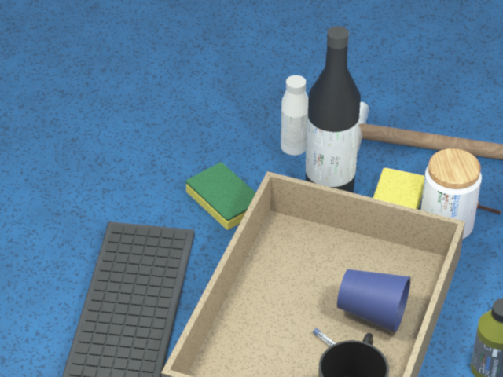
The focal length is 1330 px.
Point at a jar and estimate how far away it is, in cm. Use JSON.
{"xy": [453, 186], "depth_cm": 188.5}
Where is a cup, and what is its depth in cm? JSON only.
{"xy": [375, 297], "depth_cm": 179.7}
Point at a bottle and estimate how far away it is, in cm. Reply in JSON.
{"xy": [294, 116], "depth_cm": 204.8}
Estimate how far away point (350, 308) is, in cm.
181.8
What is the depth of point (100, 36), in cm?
232.4
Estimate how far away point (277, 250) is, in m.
1.951
